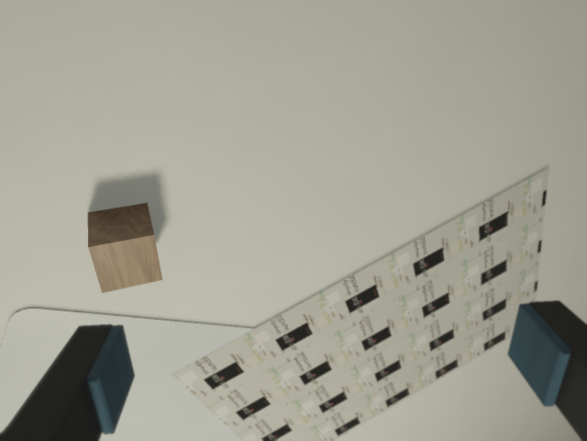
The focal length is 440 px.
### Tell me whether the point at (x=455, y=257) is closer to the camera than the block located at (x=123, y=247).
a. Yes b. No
b. No

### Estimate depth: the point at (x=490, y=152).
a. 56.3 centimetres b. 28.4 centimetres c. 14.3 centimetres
b. 28.4 centimetres

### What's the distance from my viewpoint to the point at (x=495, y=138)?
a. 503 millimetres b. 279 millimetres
b. 279 millimetres

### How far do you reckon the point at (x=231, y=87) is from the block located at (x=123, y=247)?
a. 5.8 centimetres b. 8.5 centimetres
b. 8.5 centimetres

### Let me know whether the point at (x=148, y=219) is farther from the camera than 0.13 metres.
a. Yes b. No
a. Yes

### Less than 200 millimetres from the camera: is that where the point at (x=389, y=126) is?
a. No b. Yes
a. No

